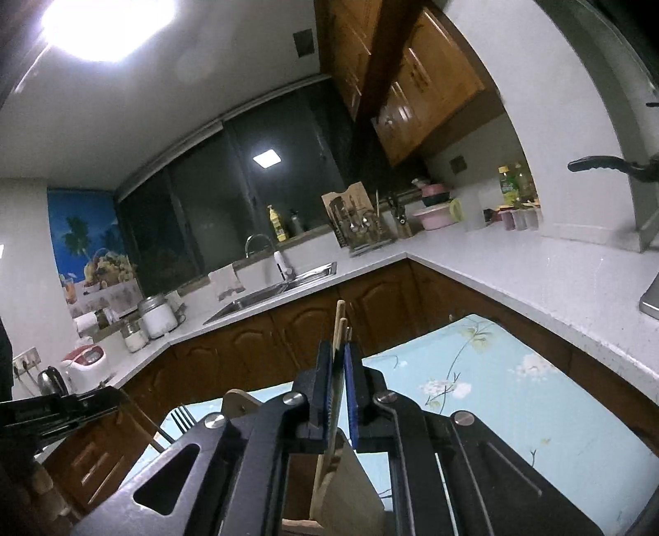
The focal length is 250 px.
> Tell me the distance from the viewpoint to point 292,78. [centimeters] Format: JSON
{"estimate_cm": 151.5}
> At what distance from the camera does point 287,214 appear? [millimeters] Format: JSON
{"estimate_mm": 1735}
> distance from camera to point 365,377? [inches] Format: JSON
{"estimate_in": 3.6}
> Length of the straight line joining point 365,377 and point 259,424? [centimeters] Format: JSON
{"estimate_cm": 4.4}
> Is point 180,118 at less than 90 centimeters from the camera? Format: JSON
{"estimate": false}
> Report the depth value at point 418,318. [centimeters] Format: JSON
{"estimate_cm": 121.5}
